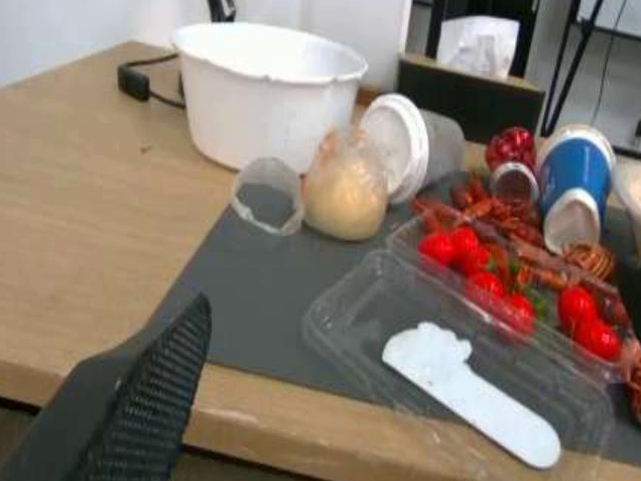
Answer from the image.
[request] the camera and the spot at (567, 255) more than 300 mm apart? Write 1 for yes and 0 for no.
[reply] 1
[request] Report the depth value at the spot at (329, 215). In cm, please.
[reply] Around 43.6 cm.
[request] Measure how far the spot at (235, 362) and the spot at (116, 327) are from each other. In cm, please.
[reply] It's about 8.1 cm.
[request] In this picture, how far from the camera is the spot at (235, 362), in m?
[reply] Close to 0.314 m.
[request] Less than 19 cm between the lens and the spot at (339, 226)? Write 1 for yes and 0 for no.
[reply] 0
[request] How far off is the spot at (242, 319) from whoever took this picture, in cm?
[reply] I'd estimate 34.7 cm.
